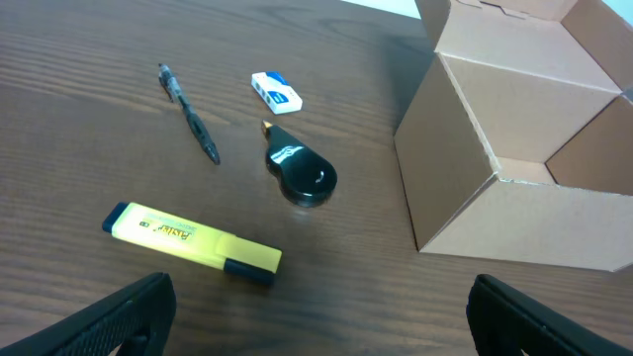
the highlighter major axis length:
11.5 centimeters
the highlighter measured width:
2.4 centimeters
more remote of the highlighter and the pen located at (168, 80):
the pen
